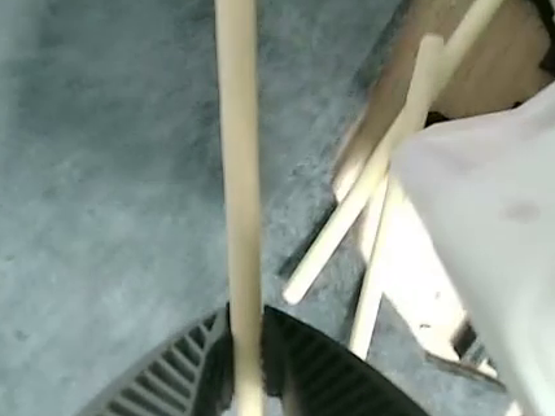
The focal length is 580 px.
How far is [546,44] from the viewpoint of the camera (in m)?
0.147

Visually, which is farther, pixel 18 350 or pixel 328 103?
pixel 18 350

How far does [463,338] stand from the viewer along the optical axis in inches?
6.84

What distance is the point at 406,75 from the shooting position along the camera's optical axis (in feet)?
0.484

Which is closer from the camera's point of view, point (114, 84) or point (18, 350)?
point (114, 84)

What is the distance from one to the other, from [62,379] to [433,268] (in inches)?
4.48

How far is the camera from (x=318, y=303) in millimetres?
168

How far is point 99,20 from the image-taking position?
0.141 metres

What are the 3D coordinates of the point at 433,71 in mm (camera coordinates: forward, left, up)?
(142, -38, 33)

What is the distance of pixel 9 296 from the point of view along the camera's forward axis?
165mm

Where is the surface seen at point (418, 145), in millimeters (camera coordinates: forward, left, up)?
(132, -32, 14)

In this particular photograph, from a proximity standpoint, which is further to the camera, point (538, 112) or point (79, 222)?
point (79, 222)

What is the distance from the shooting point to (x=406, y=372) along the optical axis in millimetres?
177

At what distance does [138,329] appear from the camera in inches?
6.67

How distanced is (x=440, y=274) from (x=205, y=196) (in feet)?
0.230

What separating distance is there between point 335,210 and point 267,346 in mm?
48

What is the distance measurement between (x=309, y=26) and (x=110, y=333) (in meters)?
0.101
